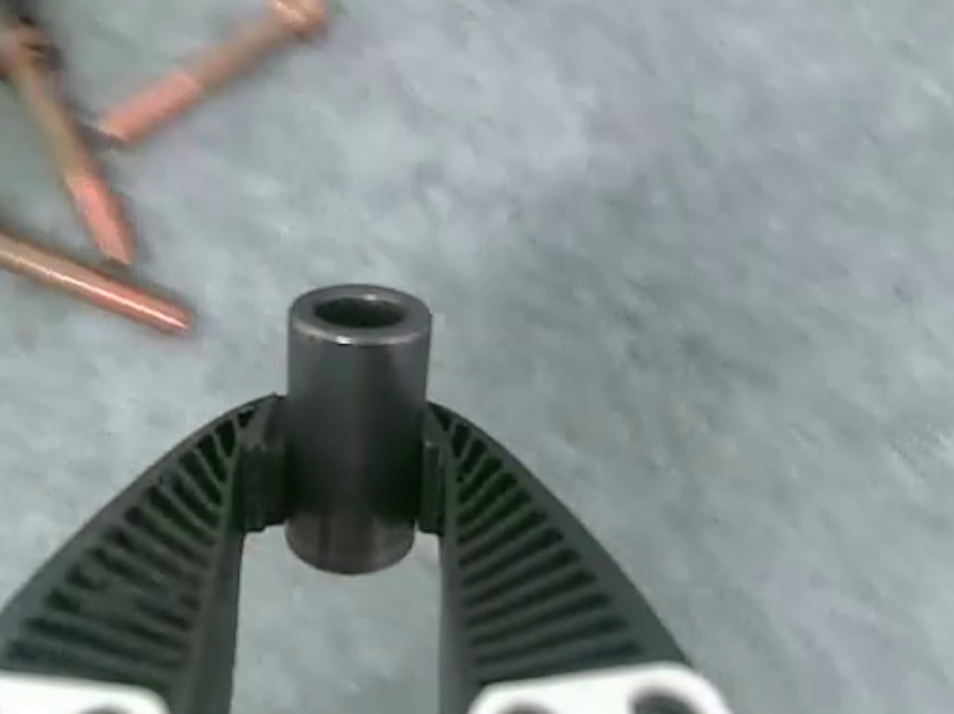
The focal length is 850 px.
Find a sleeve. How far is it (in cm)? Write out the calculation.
Pixel: (360, 369)
Opposite edges: (359, 285), (359, 572)
Apparent size = 572 - 285 = 287 px
True size ≈ 4.2 cm
Distance from the camera = focal length * true size / apparent size = 850 * 4.2 / 287 = 12.4 cm
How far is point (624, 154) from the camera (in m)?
0.262
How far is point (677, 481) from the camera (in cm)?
23.9
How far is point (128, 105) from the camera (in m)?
0.252
